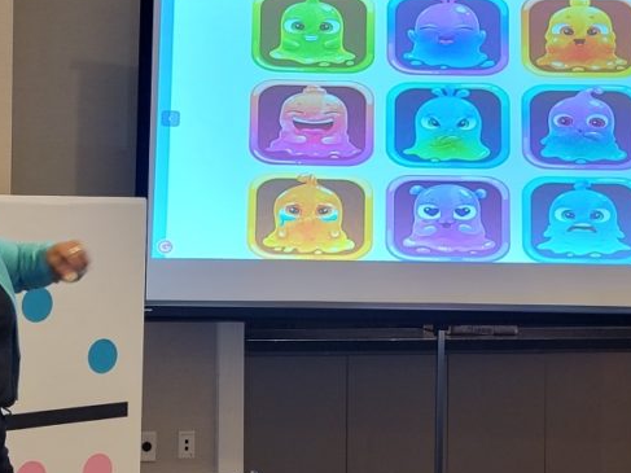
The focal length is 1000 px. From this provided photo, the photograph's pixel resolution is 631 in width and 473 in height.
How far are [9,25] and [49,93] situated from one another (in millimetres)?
515

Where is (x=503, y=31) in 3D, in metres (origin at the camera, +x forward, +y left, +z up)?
(3.51, -0.66, 0.72)

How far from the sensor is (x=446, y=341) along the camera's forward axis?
3.89 m

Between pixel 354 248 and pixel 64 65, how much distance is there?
1.22 m

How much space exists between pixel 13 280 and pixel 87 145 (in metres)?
1.61

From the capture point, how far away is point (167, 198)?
333 cm

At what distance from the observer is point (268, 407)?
152 inches

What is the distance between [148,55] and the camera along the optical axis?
331 centimetres

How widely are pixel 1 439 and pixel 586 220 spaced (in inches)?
90.5

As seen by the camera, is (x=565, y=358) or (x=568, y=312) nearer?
(x=568, y=312)

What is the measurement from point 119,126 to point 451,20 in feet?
4.07

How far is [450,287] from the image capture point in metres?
3.44

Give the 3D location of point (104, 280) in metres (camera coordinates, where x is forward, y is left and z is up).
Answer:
(2.90, 0.61, -0.13)

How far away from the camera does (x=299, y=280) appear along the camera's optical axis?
3.38 metres

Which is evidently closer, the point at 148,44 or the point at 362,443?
the point at 148,44

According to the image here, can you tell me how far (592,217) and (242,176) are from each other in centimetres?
122

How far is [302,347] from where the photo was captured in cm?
381

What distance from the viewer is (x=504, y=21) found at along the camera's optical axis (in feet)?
11.5

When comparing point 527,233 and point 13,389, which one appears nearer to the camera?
point 13,389

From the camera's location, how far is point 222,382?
3.64 meters

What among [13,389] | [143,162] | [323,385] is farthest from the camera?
[323,385]

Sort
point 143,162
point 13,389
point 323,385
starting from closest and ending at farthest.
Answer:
point 13,389
point 143,162
point 323,385

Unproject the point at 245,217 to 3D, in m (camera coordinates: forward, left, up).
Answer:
(3.37, 0.24, 0.07)
